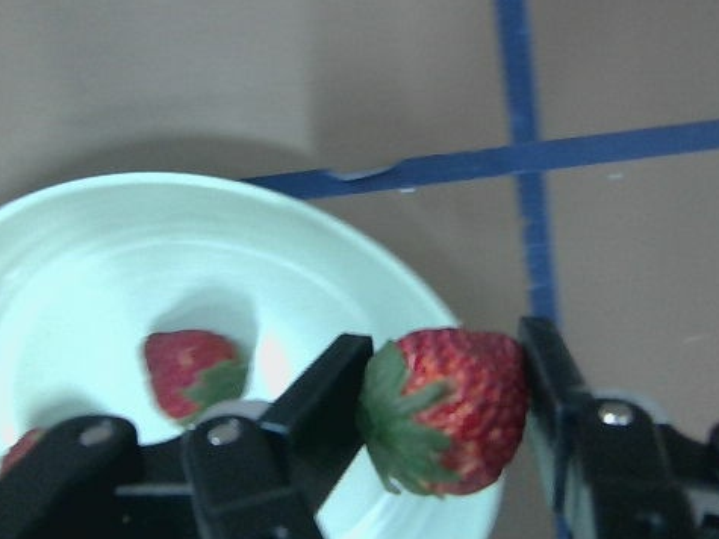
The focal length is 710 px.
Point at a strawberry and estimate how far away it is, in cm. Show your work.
Pixel: (442, 408)
Edges: (442, 329), (442, 494)
Span in pixels = 494 − 329 = 165 px
True span ≈ 2.9 cm
Depth = focal length × true span / span in pixels = 710 × 2.9 / 165 = 12.5 cm
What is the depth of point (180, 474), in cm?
10.0
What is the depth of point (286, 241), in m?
0.220
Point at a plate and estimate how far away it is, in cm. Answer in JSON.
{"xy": [21, 326], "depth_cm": 23.4}
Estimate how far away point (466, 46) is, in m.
0.218
